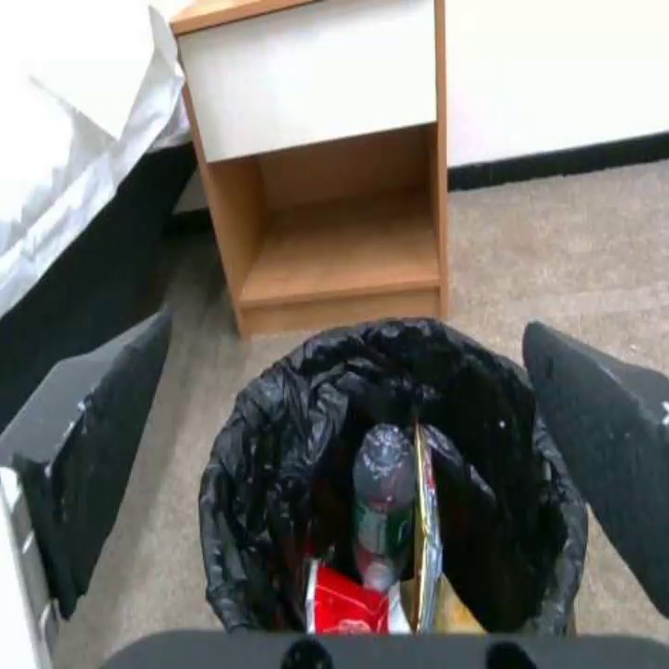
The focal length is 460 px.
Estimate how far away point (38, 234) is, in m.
0.422
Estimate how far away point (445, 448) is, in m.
0.408
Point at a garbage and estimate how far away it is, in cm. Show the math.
Pixel: (382, 550)
Endpoints: (354, 507), (415, 508)
Size in pixels = sqrt((415 - 354)**2 + (508 - 507)**2) = 61 px
Actual size ~ 5.5 cm
Depth = focal length * actual size / size in pixels = 460 * 5.5 / 61 = 41.5 cm
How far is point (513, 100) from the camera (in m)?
1.007
